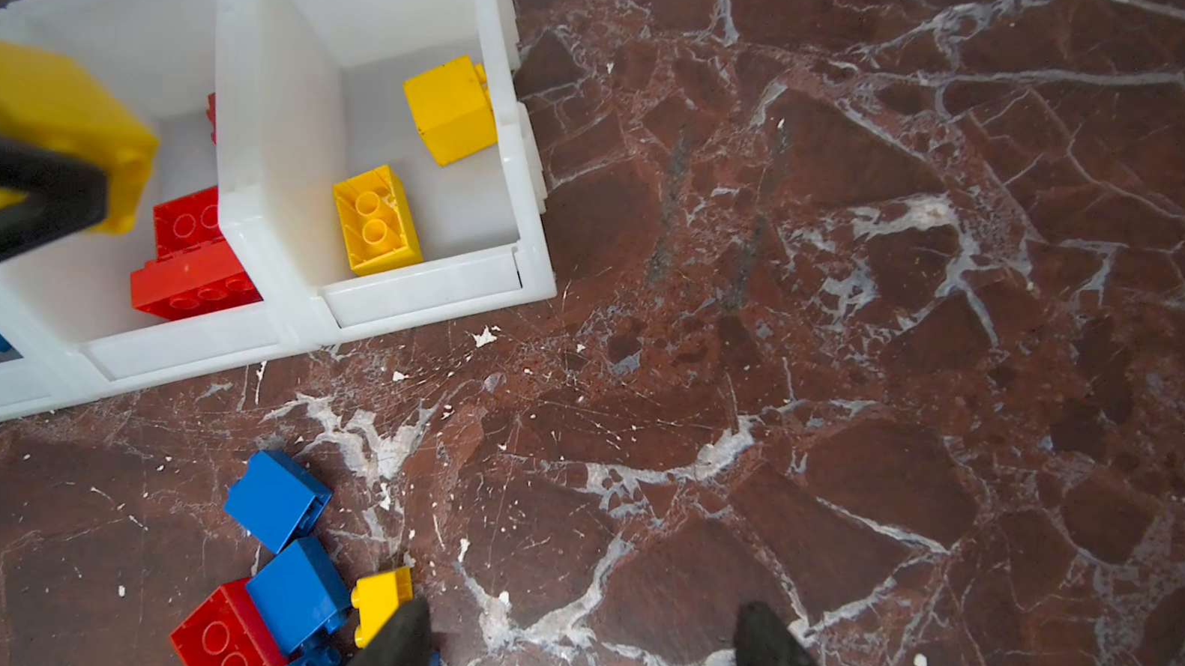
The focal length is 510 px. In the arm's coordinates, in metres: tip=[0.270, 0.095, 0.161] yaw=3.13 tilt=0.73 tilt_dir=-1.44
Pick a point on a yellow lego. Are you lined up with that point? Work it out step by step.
Yellow lego: pixel (447, 96)
Where the gripper would land if it went straight down: (614, 531)
Gap right in the image ≈ -0.079 m
Gap up in the image ≈ 0.205 m
Image right, in the arm's axes = (cos(yaw), sin(yaw)) = (cos(3.13), sin(3.13)) = (-1.000, 0.012)
Image up, in the arm's axes = (-sin(yaw), cos(yaw)) = (-0.012, -1.000)
Move = gap right · image right + gap up · image up = -0.079 · (-1.000, 0.012) + 0.205 · (-0.012, -1.000) = (0.077, -0.206) m
Goal = tip + move = (0.270, 0.095) + (0.077, -0.206) = (0.347, -0.111) m
Distance to move = √(0.077² + (-0.206)²) = 0.220 m
Lined up (within 0.02 m)? 0.220 ≥ 0.02, so no
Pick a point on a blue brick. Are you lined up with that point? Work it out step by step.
Blue brick: pixel (276, 502)
Where the gripper would land if it went straight down: (614, 531)
Gap right in the image ≈ -0.164 m
Gap up in the image ≈ 0.014 m
Image right, in the arm's axes = (cos(yaw), sin(yaw)) = (cos(3.13), sin(3.13)) = (-1.000, 0.012)
Image up, in the arm's axes = (-sin(yaw), cos(yaw)) = (-0.012, -1.000)
Move = gap right · image right + gap up · image up = -0.164 · (-1.000, 0.012) + 0.014 · (-0.012, -1.000) = (0.164, -0.016) m
Goal = tip + move = (0.270, 0.095) + (0.164, -0.016) = (0.434, 0.079) m
Distance to move = √(0.164² + (-0.016)²) = 0.165 m
Lined up (within 0.02 m)? 0.165 ≥ 0.02, so no
